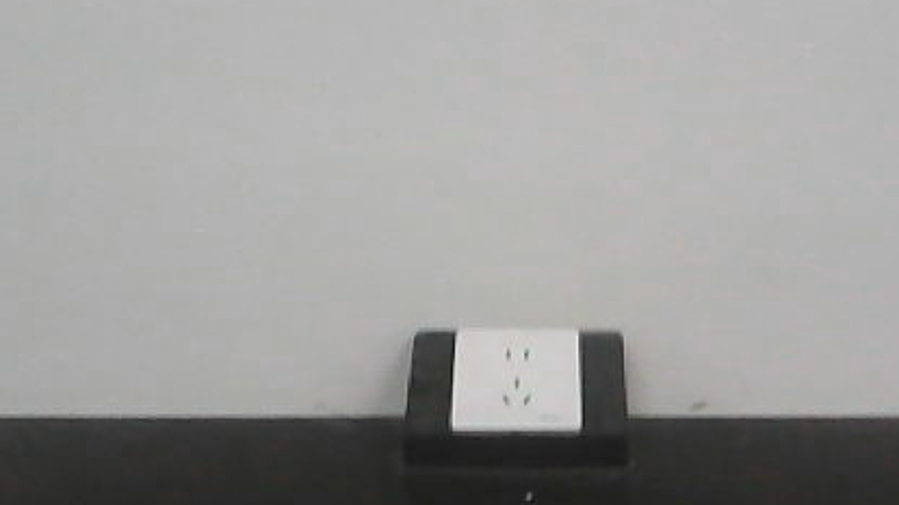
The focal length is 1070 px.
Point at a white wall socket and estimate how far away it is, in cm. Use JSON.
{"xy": [516, 378], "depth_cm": 72.2}
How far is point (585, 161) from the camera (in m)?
0.72
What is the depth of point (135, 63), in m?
0.69
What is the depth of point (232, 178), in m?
0.72
